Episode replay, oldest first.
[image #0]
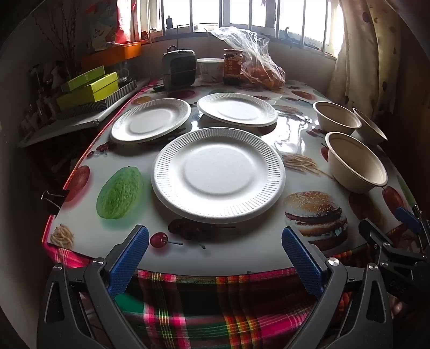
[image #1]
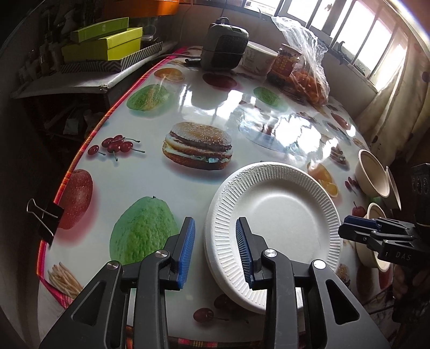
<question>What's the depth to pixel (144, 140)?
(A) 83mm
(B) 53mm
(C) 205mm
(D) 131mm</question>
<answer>C</answer>
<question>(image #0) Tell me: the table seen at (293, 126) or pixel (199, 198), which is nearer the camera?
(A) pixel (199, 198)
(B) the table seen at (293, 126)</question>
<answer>A</answer>
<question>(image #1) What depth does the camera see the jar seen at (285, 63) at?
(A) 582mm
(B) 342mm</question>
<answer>B</answer>
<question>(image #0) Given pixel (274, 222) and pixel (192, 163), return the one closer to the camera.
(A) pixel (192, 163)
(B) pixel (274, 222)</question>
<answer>B</answer>
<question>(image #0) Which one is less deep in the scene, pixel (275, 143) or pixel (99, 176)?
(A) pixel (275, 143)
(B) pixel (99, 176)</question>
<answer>B</answer>
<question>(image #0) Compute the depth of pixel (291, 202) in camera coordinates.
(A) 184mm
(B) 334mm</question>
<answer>A</answer>
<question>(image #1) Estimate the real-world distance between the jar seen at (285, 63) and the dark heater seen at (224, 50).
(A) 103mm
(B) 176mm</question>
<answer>B</answer>
